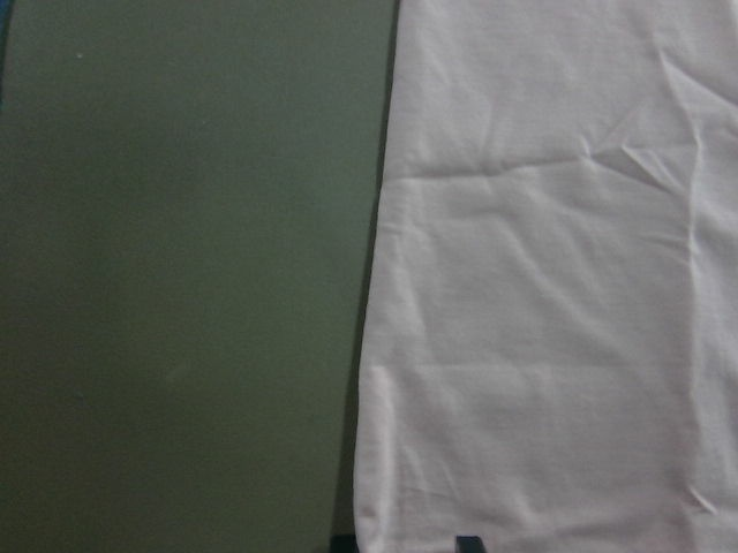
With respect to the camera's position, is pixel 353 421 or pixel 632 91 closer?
pixel 353 421

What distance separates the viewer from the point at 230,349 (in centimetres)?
16.4

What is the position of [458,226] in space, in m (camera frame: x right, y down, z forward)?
(0.029, -0.017, 0.173)

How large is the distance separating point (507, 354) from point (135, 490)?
4.67 inches

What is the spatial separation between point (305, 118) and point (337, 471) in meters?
0.112

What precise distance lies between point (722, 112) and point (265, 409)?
18.2cm

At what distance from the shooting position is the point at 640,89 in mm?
184

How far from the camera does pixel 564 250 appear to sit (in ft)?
0.572

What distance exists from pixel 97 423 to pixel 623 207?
178mm

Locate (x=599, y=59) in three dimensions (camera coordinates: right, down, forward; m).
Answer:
(0.079, -0.076, 0.185)

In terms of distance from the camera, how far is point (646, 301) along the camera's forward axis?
0.173 meters

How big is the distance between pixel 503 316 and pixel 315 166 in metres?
0.077

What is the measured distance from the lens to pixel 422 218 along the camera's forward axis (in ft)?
0.565

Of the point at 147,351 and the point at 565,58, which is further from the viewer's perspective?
the point at 565,58

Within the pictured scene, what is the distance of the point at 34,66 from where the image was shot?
171mm

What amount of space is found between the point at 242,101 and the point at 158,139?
0.096 ft

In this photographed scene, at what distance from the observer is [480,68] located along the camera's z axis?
0.181m

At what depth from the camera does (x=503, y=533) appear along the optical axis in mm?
160

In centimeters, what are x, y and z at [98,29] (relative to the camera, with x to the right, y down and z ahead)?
(-8.9, -8.2, 17.5)

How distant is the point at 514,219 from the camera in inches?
6.87
